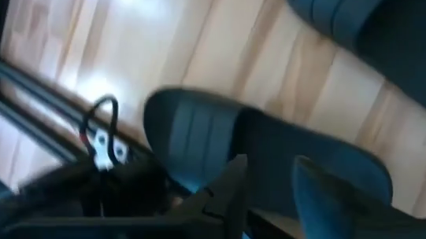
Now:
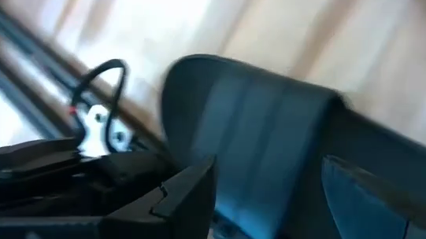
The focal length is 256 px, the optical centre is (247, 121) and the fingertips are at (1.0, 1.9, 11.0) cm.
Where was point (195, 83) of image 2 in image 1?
[165, 108]
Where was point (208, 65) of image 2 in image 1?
[172, 95]
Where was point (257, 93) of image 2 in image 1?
[200, 113]
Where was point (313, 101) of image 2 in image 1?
[230, 114]
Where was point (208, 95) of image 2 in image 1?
[174, 115]
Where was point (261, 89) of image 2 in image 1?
[202, 110]
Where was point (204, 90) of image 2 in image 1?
[171, 111]
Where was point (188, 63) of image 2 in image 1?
[159, 95]
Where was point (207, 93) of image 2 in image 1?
[174, 113]
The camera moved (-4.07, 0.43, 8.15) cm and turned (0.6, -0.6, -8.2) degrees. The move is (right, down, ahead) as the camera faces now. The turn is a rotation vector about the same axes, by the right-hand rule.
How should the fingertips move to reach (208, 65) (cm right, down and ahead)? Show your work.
In image 1: (172, 95)
Lens distortion: small
Corrected for the turn = (172, 95) rotated by (-0.6, 0.6, 8.2) degrees = (179, 88)
Disparity in x = 179 - 208 = -29 px
Pixels from centre = 179 - 247 = -68 px
Depth = (focal length * move right - pixels from centre * move ahead) / disparity = (256 * (-4.07) - (-68) * 8.15) / (-29) = (-1041.92 - (-554.2)) / (-29) = -487.72 / (-29) = 16.8 cm
Right of the camera = (x - centre x) * depth / focal length = (208 - 247) * 16.8 / 256 = -2.6 cm
Down from the camera = (y - centre y) * depth / focal length = (65 - 121) * 16.8 / 256 = -3.7 cm
From the fingertips = (right, down, depth) - fingertips = (-2.6, -3.7, 16.8) - (1.0, 1.9, 11.0) = (-3.6, -5.6, 5.8) cm
Between the fingers? no
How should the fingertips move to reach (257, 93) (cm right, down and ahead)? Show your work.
In image 1: (200, 113)
Lens distortion: small
Corrected for the turn = (200, 113) rotated by (-0.6, 0.6, 8.2) degrees = (204, 109)
Disparity in x = 204 - 257 = -53 px
Pixels from centre = 204 - 247 = -43 px
Depth = (focal length * move right - pixels from centre * move ahead) / disparity = (256 * (-4.07) - (-43) * 8.15) / (-53) = (-1041.92 - (-350.45)) / (-53) = -691.47 / (-53) = 13.0 cm
Right of the camera = (x - centre x) * depth / focal length = (257 - 247) * 13.0 / 256 = 0.5 cm
Down from the camera = (y - centre y) * depth / focal length = (93 - 121) * 13.0 / 256 = -1.4 cm
From the fingertips = (right, down, depth) - fingertips = (0.5, -1.4, 13.0) - (1.0, 1.9, 11.0) = (-0.5, -3.3, 2.0) cm
Between the fingers? no
